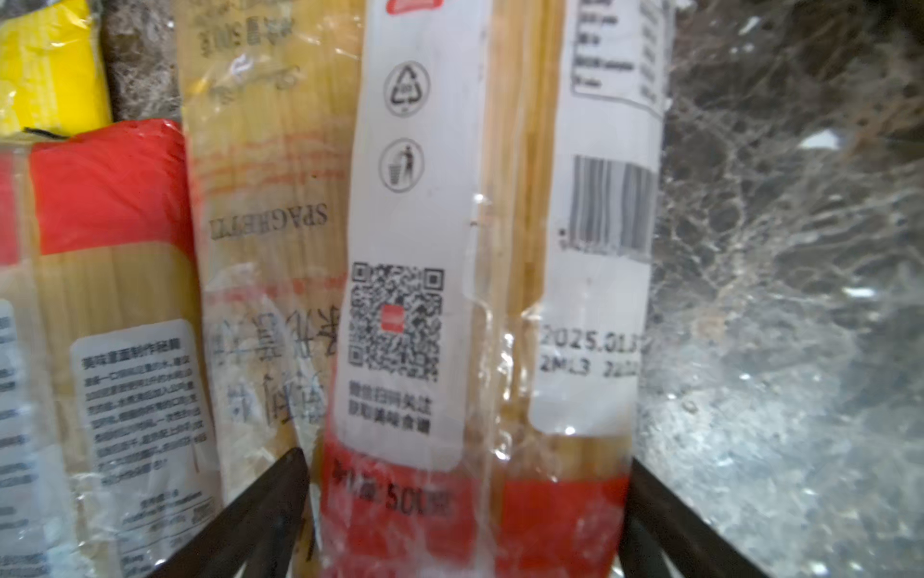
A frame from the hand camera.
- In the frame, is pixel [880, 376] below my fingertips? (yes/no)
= no
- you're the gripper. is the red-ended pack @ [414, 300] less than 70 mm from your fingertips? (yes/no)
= yes
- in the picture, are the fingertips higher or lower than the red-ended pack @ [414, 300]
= lower
